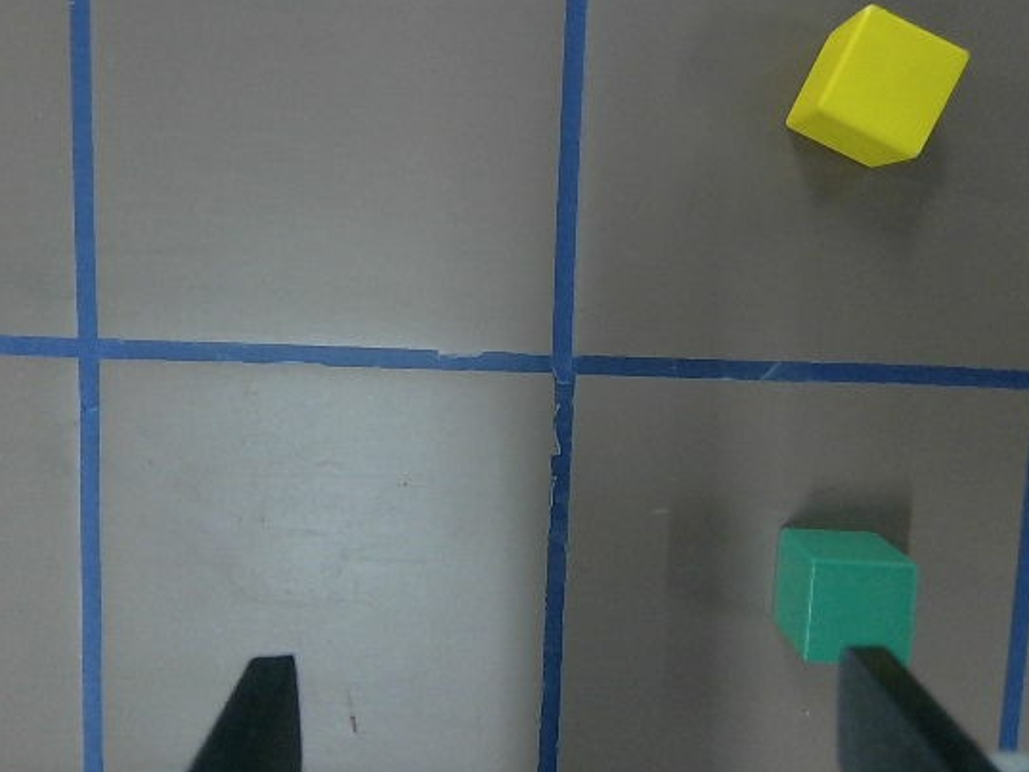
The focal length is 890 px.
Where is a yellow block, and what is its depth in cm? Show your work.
Location: (875, 85)
Endpoints: (817, 59), (938, 120)
Span in the image = sqrt((938 - 817)^2 + (120 - 59)^2) = 136 px
Actual span: about 6.0 cm
Depth = focal length * actual span / span in the image = 890 * 6.0 / 136 = 39.3 cm
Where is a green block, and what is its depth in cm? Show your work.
Location: (846, 593)
Endpoints: (775, 592), (915, 602)
Span in the image = sqrt((915 - 775)^2 + (602 - 592)^2) = 140 px
Actual span: about 6.4 cm
Depth = focal length * actual span / span in the image = 890 * 6.4 / 140 = 40.7 cm
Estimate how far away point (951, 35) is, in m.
0.425
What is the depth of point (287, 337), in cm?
44.6
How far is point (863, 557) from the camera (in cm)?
40.9
